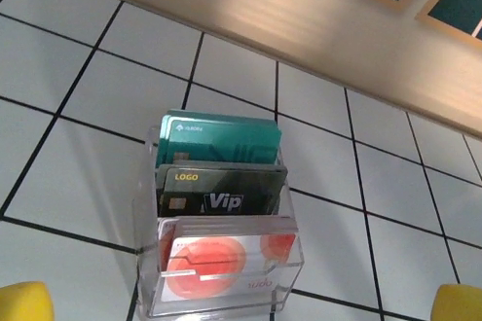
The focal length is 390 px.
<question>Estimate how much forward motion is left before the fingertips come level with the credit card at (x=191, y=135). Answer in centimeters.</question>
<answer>approx. 17.6 cm</answer>
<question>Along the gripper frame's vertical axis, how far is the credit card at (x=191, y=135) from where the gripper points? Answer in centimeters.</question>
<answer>down by 2.9 cm</answer>
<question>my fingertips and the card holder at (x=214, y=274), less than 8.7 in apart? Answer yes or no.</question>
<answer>yes</answer>
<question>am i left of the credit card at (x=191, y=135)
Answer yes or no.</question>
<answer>no</answer>
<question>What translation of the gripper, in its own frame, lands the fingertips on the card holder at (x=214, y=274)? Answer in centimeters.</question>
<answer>left by 1.5 cm, then down by 10.0 cm, then forward by 11.8 cm</answer>
